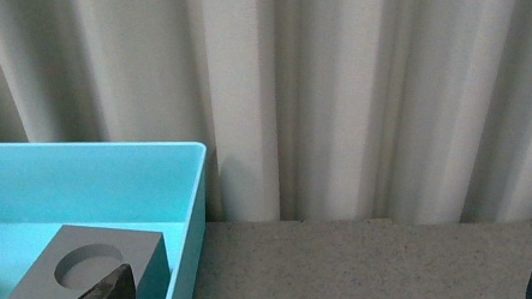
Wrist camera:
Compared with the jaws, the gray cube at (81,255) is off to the left.
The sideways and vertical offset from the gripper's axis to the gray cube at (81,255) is 174 mm to the left and 185 mm down.
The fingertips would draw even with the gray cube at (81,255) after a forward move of 226 mm.
